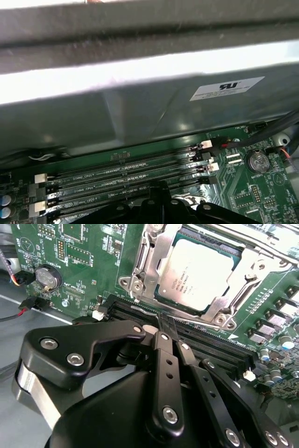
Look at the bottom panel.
Determine the physical width of the cpu at (196, 275). Report lengths in centimetres. Digits only. Answer: 4.4
Which of the thin lever rod at (143, 310) and the cpu at (196, 275) is the camera farther from? Answer: thin lever rod
distance the cpu at (196, 275) and the thin lever rod at (143, 310)
Report lengths in centimetres. Digits only. Answer: 5.5
